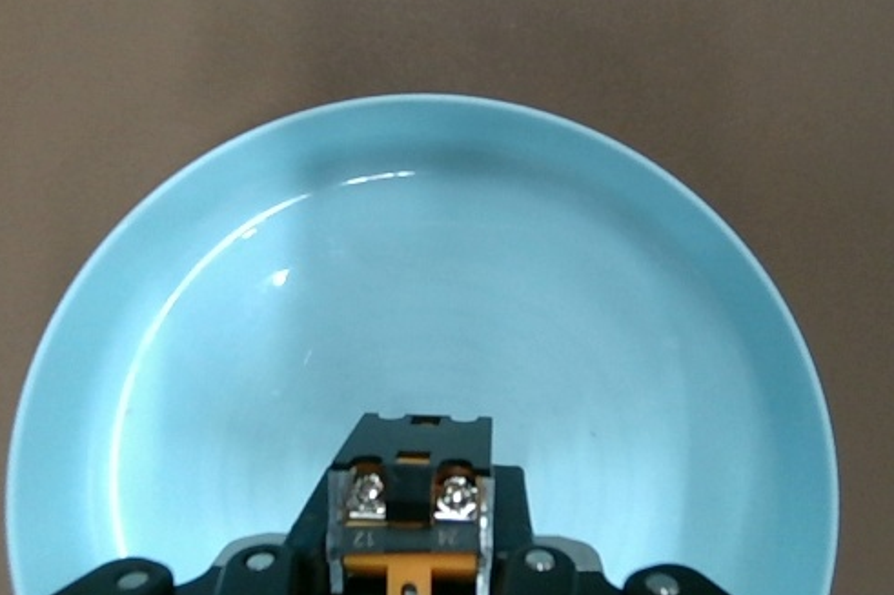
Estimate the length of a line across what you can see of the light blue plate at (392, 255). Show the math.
Physical span ≈ 17.3 cm
Edge pixels: (42, 341), (817, 381)
Apparent span = √((817 − 42)² + (381 − 341)²) = 776 px
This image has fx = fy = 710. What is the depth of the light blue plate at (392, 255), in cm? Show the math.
Depth = focal length × physical span / apparent span = 710 × 17.3 / 776 = 15.8 cm
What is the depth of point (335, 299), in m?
0.170
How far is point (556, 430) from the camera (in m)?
0.171
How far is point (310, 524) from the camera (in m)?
0.133
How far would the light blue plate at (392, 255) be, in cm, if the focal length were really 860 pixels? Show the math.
Depth = focal length × physical span / apparent span = 860 × 17.3 / 776 = 19.2 cm
